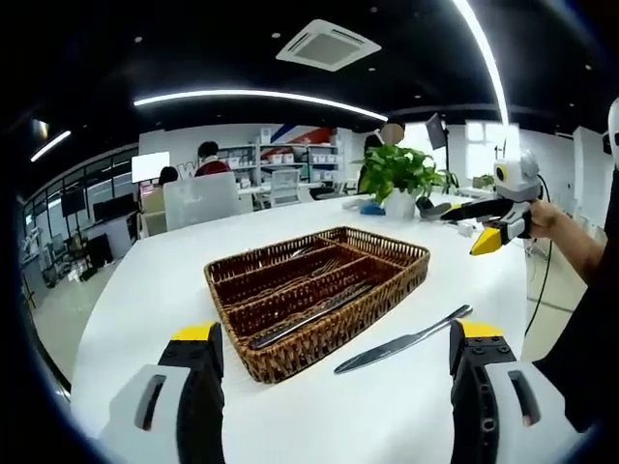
The point at (305, 345) has a depth from the camera of 0.18 m.
Between the point at (273, 129) and the point at (206, 150), the one lying at greater depth is the point at (273, 129).
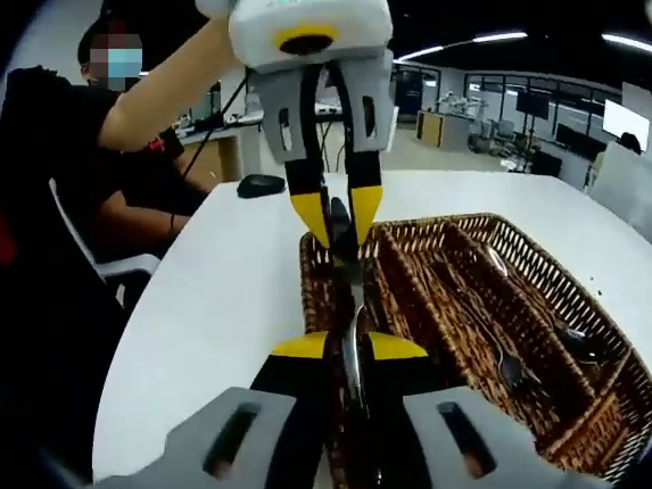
The point at (206, 365) has a depth from the camera of 0.17 m.
Between the point at (216, 254) and the point at (307, 27), the one lying at greater depth is the point at (216, 254).
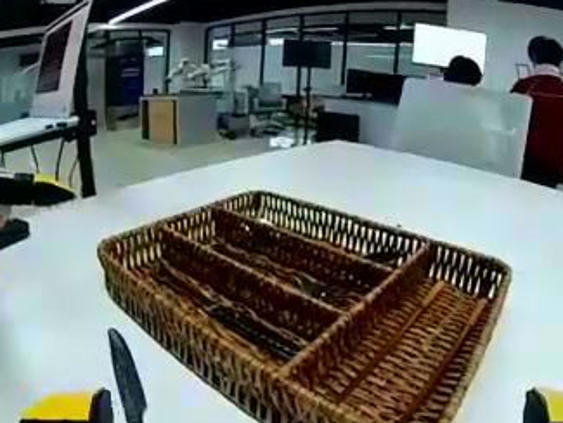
The point at (255, 120) has a depth from the camera of 5.30 m.
Between the point at (215, 408) and the point at (515, 7), the one lying at greater depth is the point at (515, 7).
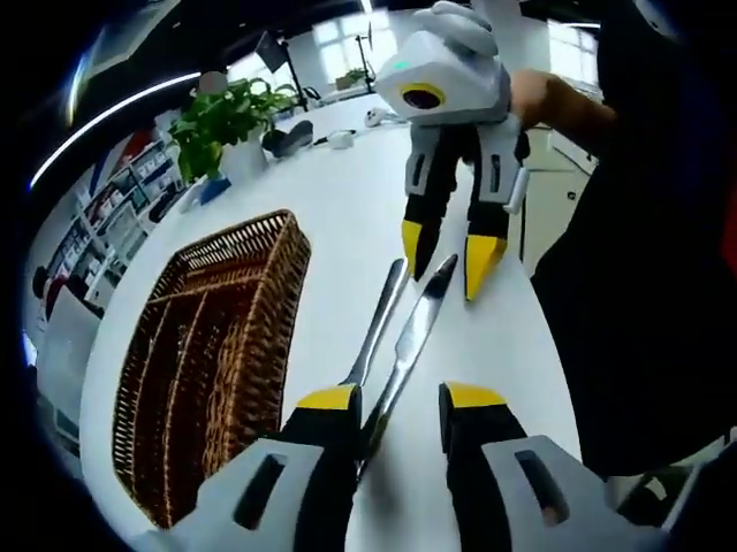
The point at (248, 185) has a depth from the camera of 0.50 m.
Between the point at (413, 386) and the point at (538, 232), the one lying at greater depth is the point at (538, 232).
